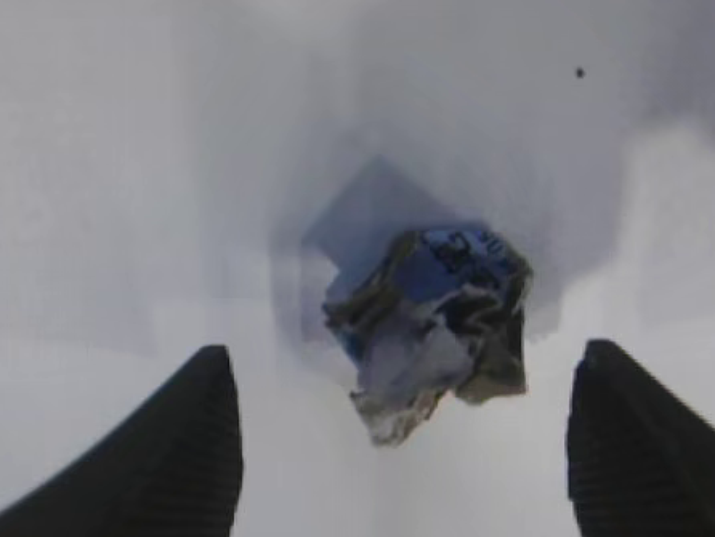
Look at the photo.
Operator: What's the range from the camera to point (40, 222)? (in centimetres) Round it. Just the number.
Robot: 13
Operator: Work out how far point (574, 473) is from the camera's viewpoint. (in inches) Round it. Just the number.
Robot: 5
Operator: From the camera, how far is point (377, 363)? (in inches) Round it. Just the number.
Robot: 5
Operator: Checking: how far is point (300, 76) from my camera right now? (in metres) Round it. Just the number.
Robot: 0.12
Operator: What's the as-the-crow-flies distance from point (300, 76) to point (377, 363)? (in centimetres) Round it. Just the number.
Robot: 5
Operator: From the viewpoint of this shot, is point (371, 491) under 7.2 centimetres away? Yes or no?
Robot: no
